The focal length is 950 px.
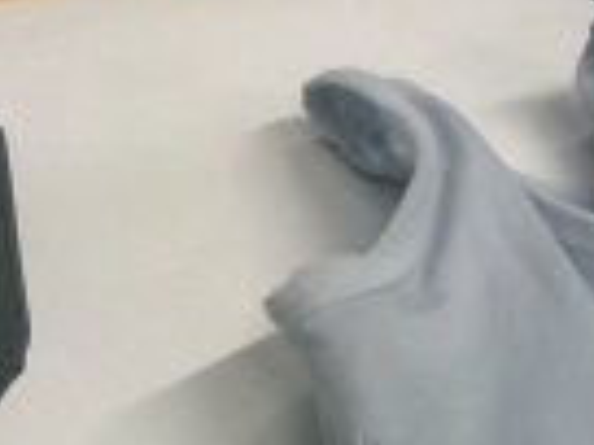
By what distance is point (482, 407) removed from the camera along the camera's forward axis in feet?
0.828

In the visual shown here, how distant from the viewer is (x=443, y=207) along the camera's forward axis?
0.294 metres

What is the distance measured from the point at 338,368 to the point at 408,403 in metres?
0.020

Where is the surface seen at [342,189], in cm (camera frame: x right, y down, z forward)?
(1.9, -1.3, 37.5)

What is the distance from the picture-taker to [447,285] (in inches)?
10.71

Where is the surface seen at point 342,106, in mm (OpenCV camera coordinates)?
(18, -44, 360)

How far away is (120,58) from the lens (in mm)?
415

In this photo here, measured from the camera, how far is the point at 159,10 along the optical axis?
1.486ft

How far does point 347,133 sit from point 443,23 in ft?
0.517

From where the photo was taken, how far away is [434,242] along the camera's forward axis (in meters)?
0.284

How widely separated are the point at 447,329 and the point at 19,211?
0.157 metres

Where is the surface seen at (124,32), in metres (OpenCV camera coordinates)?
(-0.076, -0.086, 0.431)

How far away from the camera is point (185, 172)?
36.6 cm

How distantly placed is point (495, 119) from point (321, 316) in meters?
0.218

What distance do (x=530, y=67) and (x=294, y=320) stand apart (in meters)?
0.278

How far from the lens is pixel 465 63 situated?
1.542 ft

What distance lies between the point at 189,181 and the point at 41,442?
12.2 centimetres

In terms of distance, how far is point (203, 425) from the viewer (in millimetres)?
282
